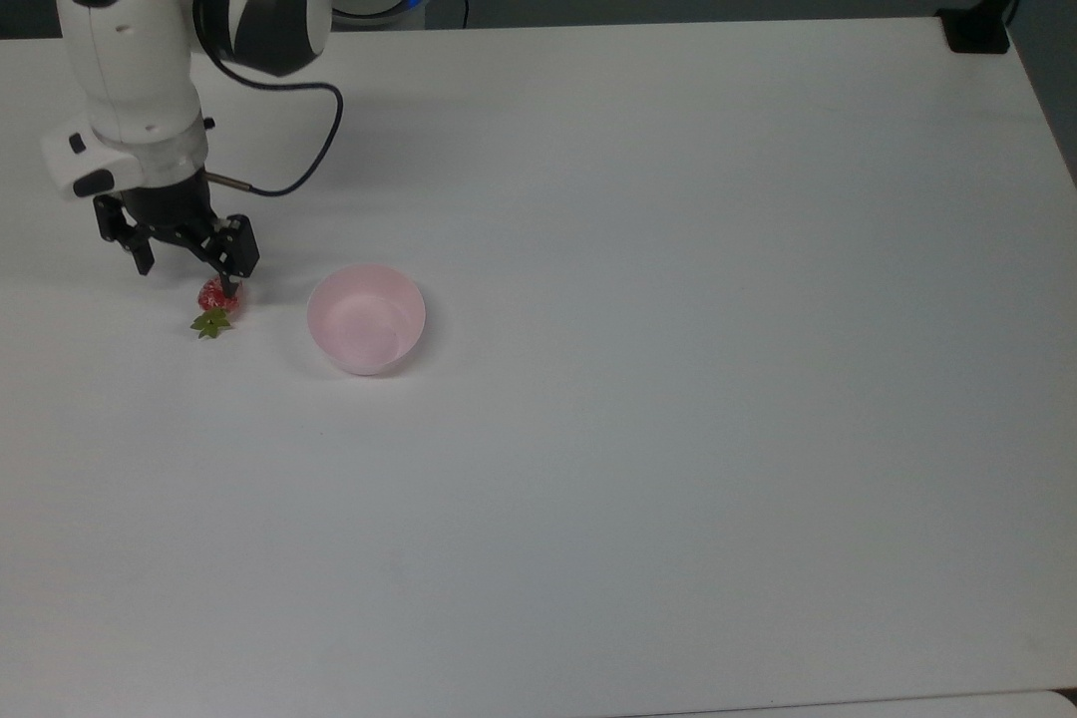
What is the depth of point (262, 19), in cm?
67.2
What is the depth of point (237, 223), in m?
0.804
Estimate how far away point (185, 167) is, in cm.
72.7
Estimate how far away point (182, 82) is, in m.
0.673
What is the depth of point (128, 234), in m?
0.855
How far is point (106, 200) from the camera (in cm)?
81.1
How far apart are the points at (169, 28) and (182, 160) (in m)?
0.115
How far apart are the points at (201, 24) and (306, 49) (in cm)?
8.1
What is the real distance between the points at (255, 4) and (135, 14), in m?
0.099
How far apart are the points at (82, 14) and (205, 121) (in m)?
0.161
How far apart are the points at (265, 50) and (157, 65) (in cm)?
8.8
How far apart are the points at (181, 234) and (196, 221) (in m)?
0.021
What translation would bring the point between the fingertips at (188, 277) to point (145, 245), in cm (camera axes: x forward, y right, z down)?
-1.5, -3.9, -3.0
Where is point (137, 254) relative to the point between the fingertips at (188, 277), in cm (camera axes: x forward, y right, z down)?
-2.7, -4.3, -2.0
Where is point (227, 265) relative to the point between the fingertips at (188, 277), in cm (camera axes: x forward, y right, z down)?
-5.1, 5.1, -0.7
